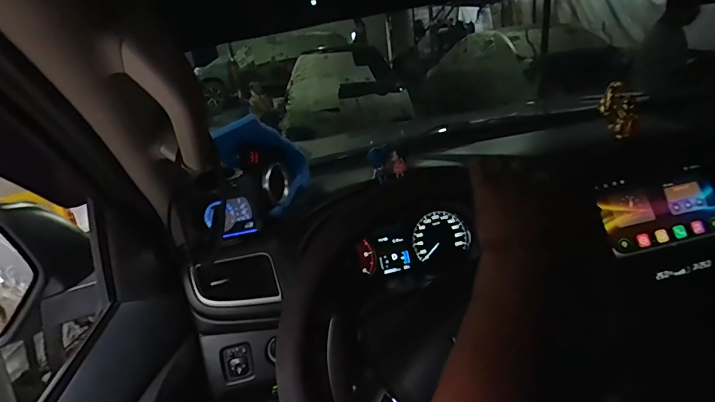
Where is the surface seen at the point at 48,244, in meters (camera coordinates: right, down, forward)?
(-0.435, 0.061, 0.590)

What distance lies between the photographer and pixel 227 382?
0.577 meters

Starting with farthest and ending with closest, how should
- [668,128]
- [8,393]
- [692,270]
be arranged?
1. [8,393]
2. [668,128]
3. [692,270]

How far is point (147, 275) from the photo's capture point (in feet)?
1.849

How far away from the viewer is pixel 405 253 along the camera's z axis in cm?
70.9

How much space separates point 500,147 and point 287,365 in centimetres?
65.9

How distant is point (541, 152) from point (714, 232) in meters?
0.313

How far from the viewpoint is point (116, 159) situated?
40.0cm

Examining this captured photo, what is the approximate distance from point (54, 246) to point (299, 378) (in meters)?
0.436

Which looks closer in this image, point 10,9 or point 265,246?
point 10,9

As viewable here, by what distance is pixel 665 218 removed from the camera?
60.6 cm

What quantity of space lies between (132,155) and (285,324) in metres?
0.218

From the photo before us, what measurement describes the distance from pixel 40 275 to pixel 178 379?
227 millimetres

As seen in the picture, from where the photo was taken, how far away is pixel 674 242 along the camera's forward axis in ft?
1.976

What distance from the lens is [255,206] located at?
63.7 centimetres

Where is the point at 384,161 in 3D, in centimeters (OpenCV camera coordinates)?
(3.4, -4.9, 52.7)

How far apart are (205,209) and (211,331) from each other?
0.176 metres

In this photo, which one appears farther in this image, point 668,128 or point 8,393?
point 8,393

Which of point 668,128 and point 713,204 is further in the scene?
point 668,128

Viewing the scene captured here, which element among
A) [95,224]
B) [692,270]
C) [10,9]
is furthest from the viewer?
[692,270]

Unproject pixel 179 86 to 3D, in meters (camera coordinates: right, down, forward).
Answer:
(-0.113, -0.073, 0.267)

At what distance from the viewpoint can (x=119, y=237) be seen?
0.542 m

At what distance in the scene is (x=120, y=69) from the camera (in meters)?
0.257
